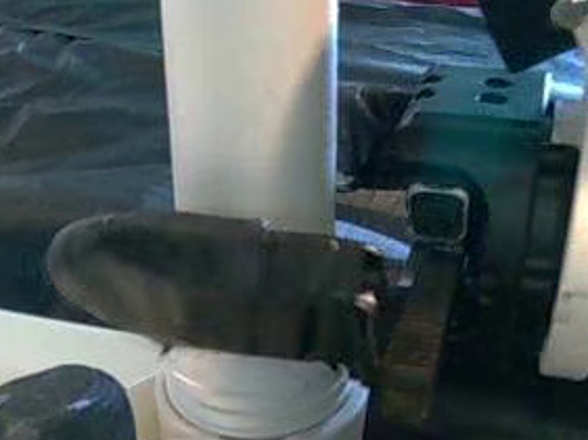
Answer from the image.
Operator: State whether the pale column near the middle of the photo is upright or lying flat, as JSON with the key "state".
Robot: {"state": "upright"}
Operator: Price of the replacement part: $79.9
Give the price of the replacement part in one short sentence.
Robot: The replacement part costs $79.9.
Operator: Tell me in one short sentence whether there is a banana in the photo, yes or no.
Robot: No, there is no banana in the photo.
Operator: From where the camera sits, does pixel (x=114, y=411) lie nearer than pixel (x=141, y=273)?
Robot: Yes.
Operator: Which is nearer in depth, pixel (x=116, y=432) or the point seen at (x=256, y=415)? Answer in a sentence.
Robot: I'd say pixel (x=116, y=432).
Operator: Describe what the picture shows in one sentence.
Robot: A pale upright column stands in a round, light-coloured base behind a dark, rounded gripper finger, with dark mechanical parts on the right and dark, wrinkled sheeting behind.
